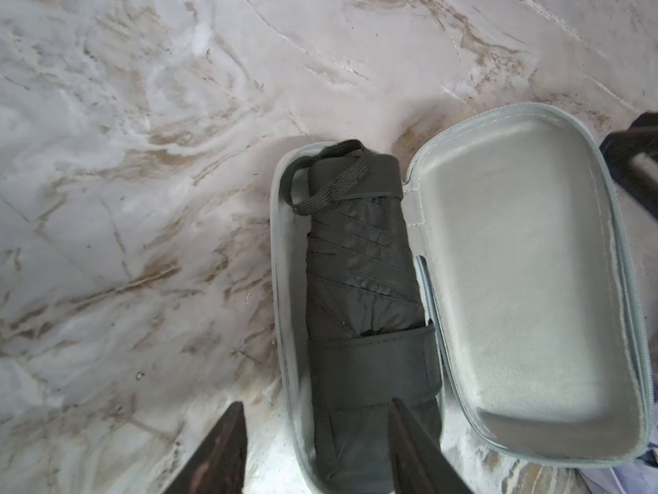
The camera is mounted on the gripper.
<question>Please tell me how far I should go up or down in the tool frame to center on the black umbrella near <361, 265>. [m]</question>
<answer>It's 0.020 meters up in the gripper's frame.</answer>
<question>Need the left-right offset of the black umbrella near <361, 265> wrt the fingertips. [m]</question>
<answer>Looks like 0.021 meters right.</answer>
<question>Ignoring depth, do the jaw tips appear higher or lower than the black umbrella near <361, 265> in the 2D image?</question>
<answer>In the 2D image, the jaw tips appear lower than the black umbrella near <361, 265>.</answer>
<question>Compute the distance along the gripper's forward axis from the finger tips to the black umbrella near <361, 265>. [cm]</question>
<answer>6.2 centimeters.</answer>
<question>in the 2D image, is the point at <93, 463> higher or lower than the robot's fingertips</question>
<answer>The point at <93, 463> is lower in the 2D image.</answer>
